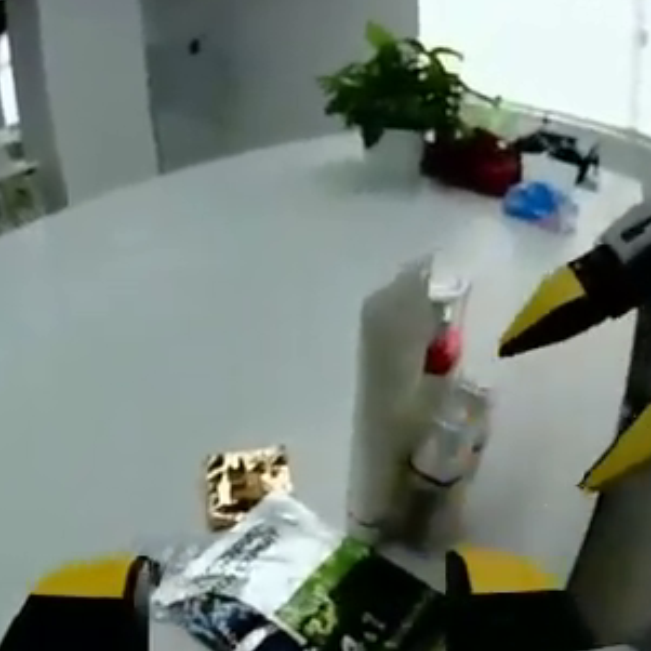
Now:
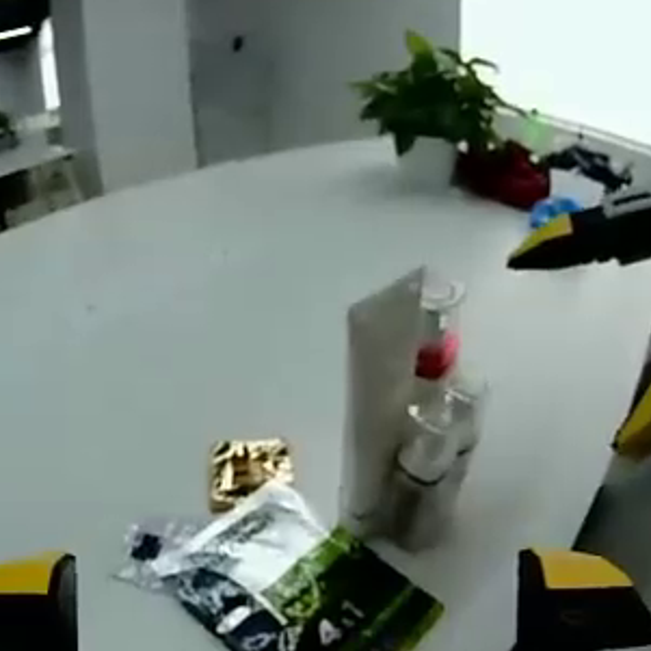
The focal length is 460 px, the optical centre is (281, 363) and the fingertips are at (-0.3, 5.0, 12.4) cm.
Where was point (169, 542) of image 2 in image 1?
[170, 567]
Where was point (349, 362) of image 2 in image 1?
[361, 358]
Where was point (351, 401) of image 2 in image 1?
[362, 400]
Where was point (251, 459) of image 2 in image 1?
[248, 471]
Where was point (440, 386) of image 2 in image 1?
[448, 380]
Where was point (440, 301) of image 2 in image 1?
[446, 292]
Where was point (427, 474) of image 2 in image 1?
[443, 474]
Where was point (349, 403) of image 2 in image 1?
[360, 402]
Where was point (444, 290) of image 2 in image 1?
[450, 281]
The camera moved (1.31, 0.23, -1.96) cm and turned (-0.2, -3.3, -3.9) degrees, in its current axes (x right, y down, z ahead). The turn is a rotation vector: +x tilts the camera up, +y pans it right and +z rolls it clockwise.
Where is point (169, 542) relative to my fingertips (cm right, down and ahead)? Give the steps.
In image 1: (170, 567)
Lens distortion: too large to triangulate
Depth ≈ 30.1 cm
Right of the camera ≈ -7.9 cm
Down from the camera ≈ 12.7 cm
Offset = (right, down, depth) − fingertips = (-7.9, 12.7, 30.1) − (-0.3, 5.0, 12.4) = (-7.6, 7.7, 17.7) cm
Between the fingers? no
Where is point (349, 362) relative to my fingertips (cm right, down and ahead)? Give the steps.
In image 1: (361, 358)
Lens distortion: small
With the camera's turn undone = (361, 358) rotated by (0.2, 3.3, 3.9) degrees = (389, 363)
Disparity in x = 389 − 349 = 40 px
Pixels from centre = 389 − 281 = 108 px
Depth = (focal length × move right − pixels from centre × move ahead) ÷ disparity = (460 × 1.31 − 108 × (-1.96)) ÷ 40 = (602.6 − (-211.68)) ÷ 40 = 814.28 ÷ 40 = 20.4 cm
Right of the camera = (x − centre x) × depth ÷ focal length = (349 − 281) × 20.4 ÷ 460 = 3.0 cm
Down from the camera = (y − centre y) × depth ÷ focal length = (362 − 363) × 20.4 ÷ 460 = 0.0 cm
Offset = (right, down, depth) − fingertips = (3.0, 0.0, 20.4) − (-0.3, 5.0, 12.4) = (3.3, -5.0, 8.0) cm
Between the fingers? no
